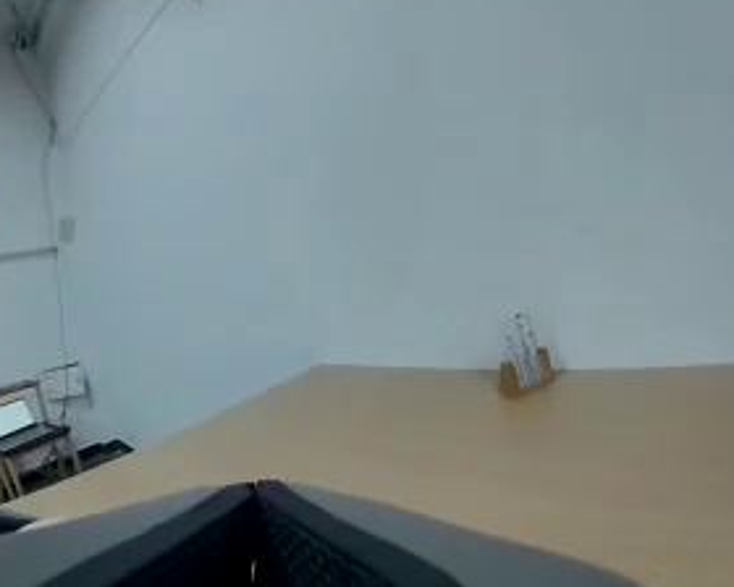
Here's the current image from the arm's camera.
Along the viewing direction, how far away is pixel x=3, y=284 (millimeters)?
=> 1593 mm
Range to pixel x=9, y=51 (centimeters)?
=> 152.1 cm
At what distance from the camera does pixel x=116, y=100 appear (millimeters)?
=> 1327 mm
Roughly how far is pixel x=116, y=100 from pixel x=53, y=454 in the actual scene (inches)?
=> 74.6 in
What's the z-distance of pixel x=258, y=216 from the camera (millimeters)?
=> 1037 mm
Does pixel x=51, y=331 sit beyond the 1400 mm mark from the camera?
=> Yep
